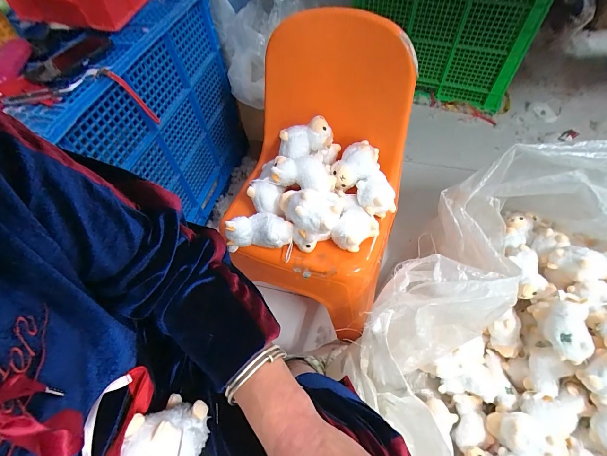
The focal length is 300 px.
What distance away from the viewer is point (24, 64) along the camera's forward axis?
1.985 ft

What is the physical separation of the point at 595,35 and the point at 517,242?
63.61 inches

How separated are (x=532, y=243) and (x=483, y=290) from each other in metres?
0.331

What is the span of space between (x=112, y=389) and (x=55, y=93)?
0.519 m

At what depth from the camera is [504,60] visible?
1097 mm

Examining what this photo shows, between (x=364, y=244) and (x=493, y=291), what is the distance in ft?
0.754

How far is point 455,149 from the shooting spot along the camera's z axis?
124.1cm

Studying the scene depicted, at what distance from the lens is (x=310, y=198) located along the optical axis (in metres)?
0.504

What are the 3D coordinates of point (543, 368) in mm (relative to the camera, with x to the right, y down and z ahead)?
(485, 285, 612)

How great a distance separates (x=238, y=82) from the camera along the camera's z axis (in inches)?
33.55

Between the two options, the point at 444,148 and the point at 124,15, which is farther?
the point at 444,148

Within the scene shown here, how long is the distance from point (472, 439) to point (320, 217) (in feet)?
1.844

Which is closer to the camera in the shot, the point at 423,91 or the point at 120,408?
the point at 120,408

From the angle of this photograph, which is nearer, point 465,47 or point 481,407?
point 481,407

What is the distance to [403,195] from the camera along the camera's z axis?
1.138m

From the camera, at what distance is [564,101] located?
127.3cm

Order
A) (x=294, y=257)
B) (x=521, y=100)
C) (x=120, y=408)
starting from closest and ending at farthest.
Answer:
(x=120, y=408) < (x=294, y=257) < (x=521, y=100)

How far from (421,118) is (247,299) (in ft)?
4.040

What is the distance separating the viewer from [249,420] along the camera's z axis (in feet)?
0.885

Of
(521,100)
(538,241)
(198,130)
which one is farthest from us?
(521,100)

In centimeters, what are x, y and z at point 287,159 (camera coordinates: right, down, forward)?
(-3.1, -13.2, 58.4)

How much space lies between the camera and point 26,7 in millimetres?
628

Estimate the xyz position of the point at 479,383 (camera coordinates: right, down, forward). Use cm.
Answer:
(37.9, 33.6, 65.3)
